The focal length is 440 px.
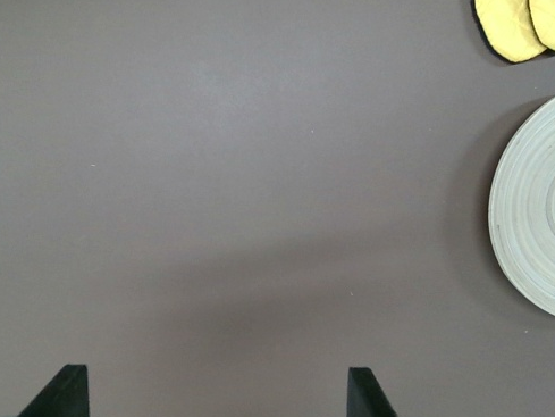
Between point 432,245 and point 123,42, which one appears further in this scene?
point 432,245

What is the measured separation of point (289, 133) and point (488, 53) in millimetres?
262

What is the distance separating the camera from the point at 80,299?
0.560 m

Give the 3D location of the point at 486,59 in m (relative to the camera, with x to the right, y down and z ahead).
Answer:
(0.255, -0.183, 0.556)

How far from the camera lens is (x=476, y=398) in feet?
1.991

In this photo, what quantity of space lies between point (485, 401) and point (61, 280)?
0.588 m

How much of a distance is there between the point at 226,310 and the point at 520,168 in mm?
402

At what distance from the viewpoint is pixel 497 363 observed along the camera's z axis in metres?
0.603

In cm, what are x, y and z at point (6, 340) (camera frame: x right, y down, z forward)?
(-36.4, 17.7, 56.2)

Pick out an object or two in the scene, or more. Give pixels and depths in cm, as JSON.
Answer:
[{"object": "table", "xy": [218, 392], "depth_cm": 58.6}]

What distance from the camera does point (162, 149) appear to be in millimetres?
543

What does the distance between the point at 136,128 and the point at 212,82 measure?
11.1 centimetres

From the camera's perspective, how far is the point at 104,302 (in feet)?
1.843

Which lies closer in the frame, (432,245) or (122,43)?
(122,43)

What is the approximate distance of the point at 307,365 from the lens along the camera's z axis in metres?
0.588

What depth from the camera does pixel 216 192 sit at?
553 mm

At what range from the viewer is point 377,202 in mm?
568

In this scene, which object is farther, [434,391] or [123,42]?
[434,391]
